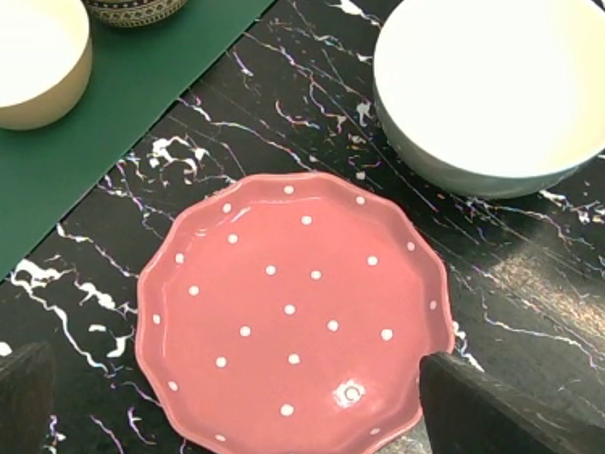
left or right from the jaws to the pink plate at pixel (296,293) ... right
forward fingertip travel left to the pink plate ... 17.7 cm
